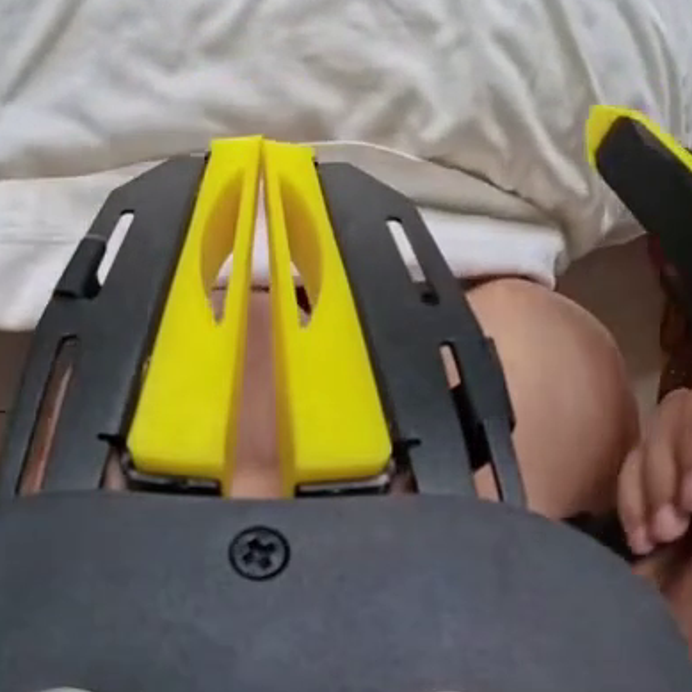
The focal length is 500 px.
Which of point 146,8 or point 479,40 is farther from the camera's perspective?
point 479,40

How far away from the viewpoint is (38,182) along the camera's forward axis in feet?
0.762

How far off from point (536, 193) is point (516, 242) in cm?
4.0

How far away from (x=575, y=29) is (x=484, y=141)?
0.116m

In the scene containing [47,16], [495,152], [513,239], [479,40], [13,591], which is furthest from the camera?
[513,239]

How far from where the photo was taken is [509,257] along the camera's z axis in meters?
0.368

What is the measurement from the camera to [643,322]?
4.215ft

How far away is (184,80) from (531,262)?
28.6 cm

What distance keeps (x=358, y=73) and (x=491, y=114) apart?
0.097 m

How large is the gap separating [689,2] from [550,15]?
20.5cm

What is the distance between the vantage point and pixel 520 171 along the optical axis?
336 mm

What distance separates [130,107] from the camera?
22.7cm

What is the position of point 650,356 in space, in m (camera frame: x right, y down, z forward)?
(0.858, 0.086, 1.332)

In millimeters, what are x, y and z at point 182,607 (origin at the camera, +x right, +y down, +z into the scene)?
(-17, 30, 53)

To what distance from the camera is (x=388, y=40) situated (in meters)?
0.260

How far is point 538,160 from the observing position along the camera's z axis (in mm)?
335

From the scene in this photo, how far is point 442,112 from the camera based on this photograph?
0.943 feet

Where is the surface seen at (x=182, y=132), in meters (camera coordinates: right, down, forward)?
(-0.088, -0.111, 0.241)

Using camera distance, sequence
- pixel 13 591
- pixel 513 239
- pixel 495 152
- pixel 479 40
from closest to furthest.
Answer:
pixel 13 591 → pixel 479 40 → pixel 495 152 → pixel 513 239

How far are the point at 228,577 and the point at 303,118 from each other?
0.848ft

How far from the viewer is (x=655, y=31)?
0.326 m

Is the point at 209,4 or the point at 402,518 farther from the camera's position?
the point at 209,4

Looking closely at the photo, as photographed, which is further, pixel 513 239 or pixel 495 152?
pixel 513 239
